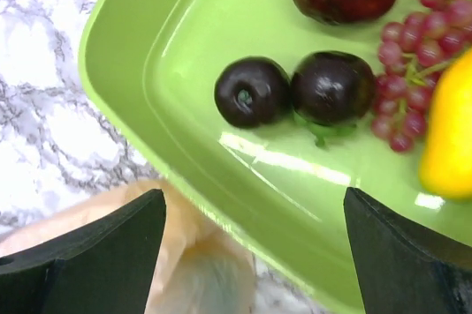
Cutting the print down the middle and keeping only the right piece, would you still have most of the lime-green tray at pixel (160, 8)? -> No
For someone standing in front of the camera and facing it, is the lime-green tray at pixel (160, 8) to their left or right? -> Right
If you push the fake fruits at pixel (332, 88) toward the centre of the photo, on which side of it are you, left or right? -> Right
